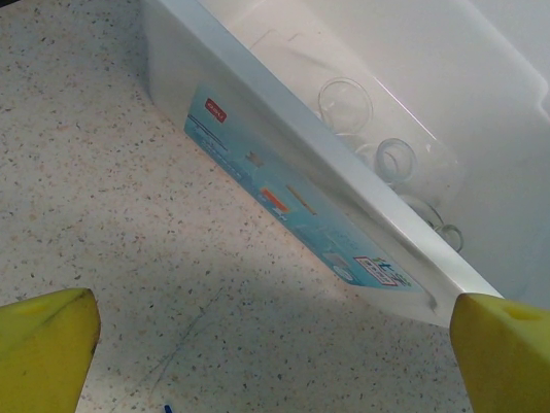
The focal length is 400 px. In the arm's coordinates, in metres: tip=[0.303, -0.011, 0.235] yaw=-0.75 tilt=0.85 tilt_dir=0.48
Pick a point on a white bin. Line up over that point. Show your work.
White bin: at (466, 35)
Where the gripper would land: (164, 300)
Error right in the picture ≈ 0.210 m
Error up in the picture ≈ 0.208 m
Picture right, in the arm's axes = (cos(yaw), sin(yaw)) = (cos(-0.75), sin(-0.75)) = (0.732, -0.682)
Picture up, in the arm's axes = (-sin(yaw), cos(yaw)) = (0.682, 0.732)
Move = error right × picture right + error up × picture up = 0.210 × (0.732, -0.682) + 0.208 × (0.682, 0.732) = (0.296, 0.009) m
Target = tip + move = (0.303, -0.011) + (0.296, 0.009) = (0.599, -0.002) m
Distance to move = √(0.296² + 0.009²) = 0.296 m
Lined up before moving (within 0.02 m)? 0.296 ≥ 0.02, so no
